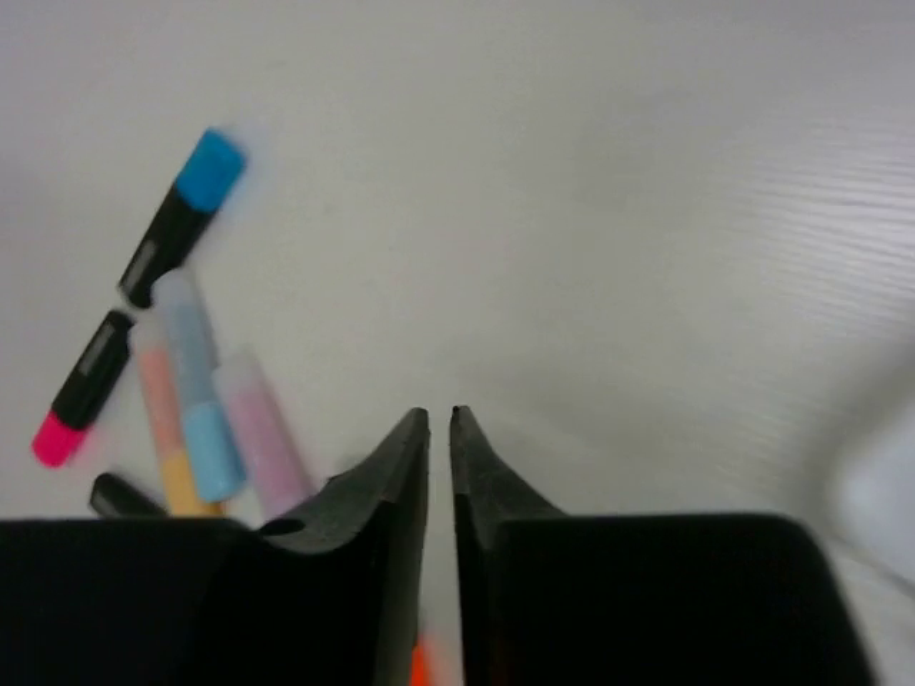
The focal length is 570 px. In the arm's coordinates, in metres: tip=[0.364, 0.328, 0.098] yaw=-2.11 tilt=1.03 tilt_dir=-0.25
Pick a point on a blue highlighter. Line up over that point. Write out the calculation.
Blue highlighter: at (218, 468)
Going straight down, the gripper lands at: (527, 412)
Error right in the image ≈ -0.143 m
Error up in the image ≈ -0.025 m
Image right, in the arm's axes = (cos(yaw), sin(yaw)) = (cos(-2.11), sin(-2.11)) = (-0.513, -0.858)
Image up, in the arm's axes = (-sin(yaw), cos(yaw)) = (0.858, -0.513)
Move = error right × image right + error up × image up = -0.143 × (-0.513, -0.858) + (-0.025) × (0.858, -0.513) = (0.052, 0.136) m
Goal = tip + move = (0.364, 0.328) + (0.052, 0.136) = (0.416, 0.464) m
Length of the move = √(0.052² + 0.136²) = 0.146 m
Lined up already (within 0.02 m)? 0.146 ≥ 0.02, so no
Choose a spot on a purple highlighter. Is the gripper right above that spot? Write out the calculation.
Purple highlighter: at (265, 443)
Going straight down, the gripper lands at: (527, 412)
Error right in the image ≈ -0.119 m
Error up in the image ≈ -0.014 m
Image right, in the arm's axes = (cos(yaw), sin(yaw)) = (cos(-2.11), sin(-2.11)) = (-0.513, -0.858)
Image up, in the arm's axes = (-sin(yaw), cos(yaw)) = (0.858, -0.513)
Move = error right × image right + error up × image up = -0.119 × (-0.513, -0.858) + (-0.014) × (0.858, -0.513) = (0.049, 0.109) m
Goal = tip + move = (0.364, 0.328) + (0.049, 0.109) = (0.413, 0.437) m
Length of the move = √(0.049² + 0.109²) = 0.120 m
Lined up (within 0.02 m)? 0.120 ≥ 0.02, so no
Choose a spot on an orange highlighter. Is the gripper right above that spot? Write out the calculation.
Orange highlighter: at (147, 336)
Going straight down, the gripper lands at: (527, 412)
Error right in the image ≈ -0.199 m
Error up in the image ≈ 0.038 m
Image right, in the arm's axes = (cos(yaw), sin(yaw)) = (cos(-2.11), sin(-2.11)) = (-0.513, -0.858)
Image up, in the arm's axes = (-sin(yaw), cos(yaw)) = (0.858, -0.513)
Move = error right × image right + error up × image up = -0.199 × (-0.513, -0.858) + 0.038 × (0.858, -0.513) = (0.135, 0.151) m
Goal = tip + move = (0.364, 0.328) + (0.135, 0.151) = (0.499, 0.479) m
Length of the move = √(0.135² + 0.151²) = 0.203 m
Lined up (within 0.02 m)? 0.203 ≥ 0.02, so no
